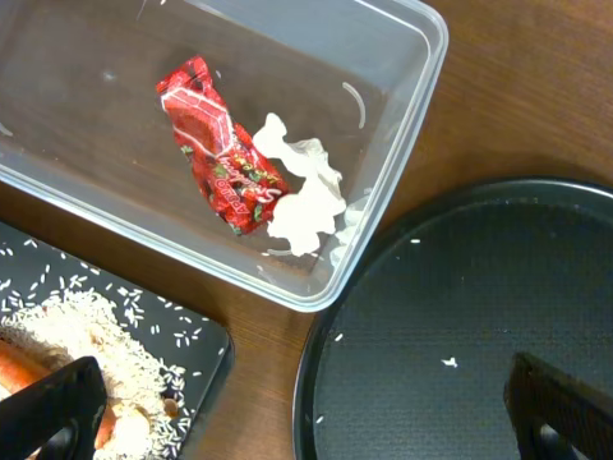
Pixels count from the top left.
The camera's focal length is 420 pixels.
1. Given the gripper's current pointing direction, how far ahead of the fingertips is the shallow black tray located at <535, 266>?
Roughly 21.0 cm
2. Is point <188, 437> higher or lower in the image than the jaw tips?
Lower
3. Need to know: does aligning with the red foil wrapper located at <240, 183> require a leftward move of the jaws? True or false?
True
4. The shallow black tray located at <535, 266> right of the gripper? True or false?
True
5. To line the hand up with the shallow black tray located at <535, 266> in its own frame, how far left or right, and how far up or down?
Right: 17.9 cm; down: 9.6 cm
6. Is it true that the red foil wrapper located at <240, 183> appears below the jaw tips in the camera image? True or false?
False
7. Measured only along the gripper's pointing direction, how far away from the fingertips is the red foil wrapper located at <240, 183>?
Roughly 22.5 cm
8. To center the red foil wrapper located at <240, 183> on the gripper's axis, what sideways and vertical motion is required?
Left: 5.1 cm; down: 3.3 cm
